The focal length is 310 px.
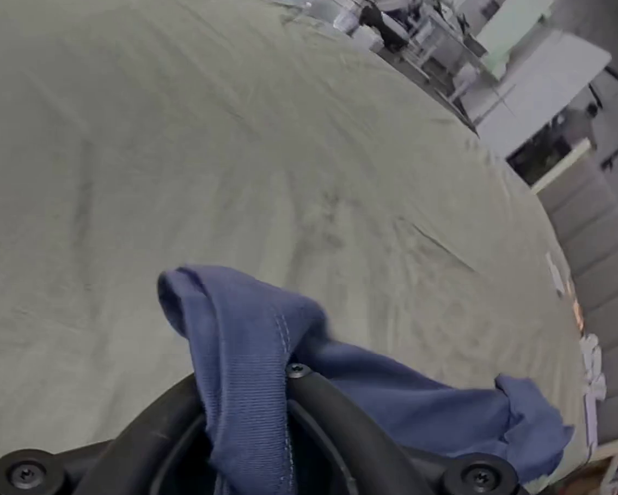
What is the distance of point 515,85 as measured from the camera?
279.7cm

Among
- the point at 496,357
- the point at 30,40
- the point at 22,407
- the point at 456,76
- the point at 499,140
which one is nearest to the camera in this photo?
the point at 22,407

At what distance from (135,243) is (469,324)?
1.353 feet

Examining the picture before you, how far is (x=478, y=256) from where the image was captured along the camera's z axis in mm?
503

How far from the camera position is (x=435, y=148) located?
0.655 metres

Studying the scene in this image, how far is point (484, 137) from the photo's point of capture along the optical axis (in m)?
3.061

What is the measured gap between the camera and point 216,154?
29.1 centimetres

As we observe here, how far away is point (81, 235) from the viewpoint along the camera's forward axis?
18.1 cm

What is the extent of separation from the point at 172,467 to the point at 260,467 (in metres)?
0.026

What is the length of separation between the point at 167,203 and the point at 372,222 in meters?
0.236

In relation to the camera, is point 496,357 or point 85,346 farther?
point 496,357

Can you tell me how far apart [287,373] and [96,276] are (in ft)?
0.532

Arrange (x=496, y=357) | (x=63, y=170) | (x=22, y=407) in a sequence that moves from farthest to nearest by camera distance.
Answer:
(x=496, y=357), (x=63, y=170), (x=22, y=407)

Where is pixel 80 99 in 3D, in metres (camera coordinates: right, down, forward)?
(-0.226, -0.147, 0.228)

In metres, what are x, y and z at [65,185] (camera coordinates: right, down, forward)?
(-0.189, -0.045, 0.187)

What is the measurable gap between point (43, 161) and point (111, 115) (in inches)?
3.50

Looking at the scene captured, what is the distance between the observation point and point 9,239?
0.145m

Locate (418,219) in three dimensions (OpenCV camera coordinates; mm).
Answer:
(161, -37, 439)

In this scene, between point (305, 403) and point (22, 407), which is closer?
point (305, 403)

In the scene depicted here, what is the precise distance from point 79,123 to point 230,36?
355mm

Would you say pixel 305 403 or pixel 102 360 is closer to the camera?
pixel 305 403

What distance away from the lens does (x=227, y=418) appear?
0.250 ft

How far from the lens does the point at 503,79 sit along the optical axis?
3.043 m
